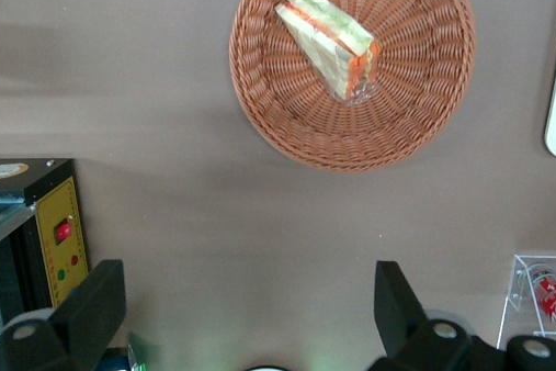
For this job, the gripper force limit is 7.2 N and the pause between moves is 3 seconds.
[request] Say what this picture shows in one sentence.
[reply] It shows a gripper's view of a grey surface with a sandwich in a woven basket, a black and yellow device and a clear holder with a red item.
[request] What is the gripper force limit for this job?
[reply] The gripper force limit is 7.2 N.
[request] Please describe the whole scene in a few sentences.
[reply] A round brown wicker basket holding a wrapped sandwich sits on a plain grey surface. On the left is a black and yellow device with a red switch, and on the right a red can or similar item is partly visible in a clear holder. Two black gripper fingers reach in from the bottom edge.
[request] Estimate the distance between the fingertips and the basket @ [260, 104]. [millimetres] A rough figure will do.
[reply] approx. 385 mm
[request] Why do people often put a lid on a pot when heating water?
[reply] A lid keeps the heat in, so the water boils sooner.
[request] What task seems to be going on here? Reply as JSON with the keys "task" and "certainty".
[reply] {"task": "picking up or placing a wrapped sandwich in a basket", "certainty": "moderate"}
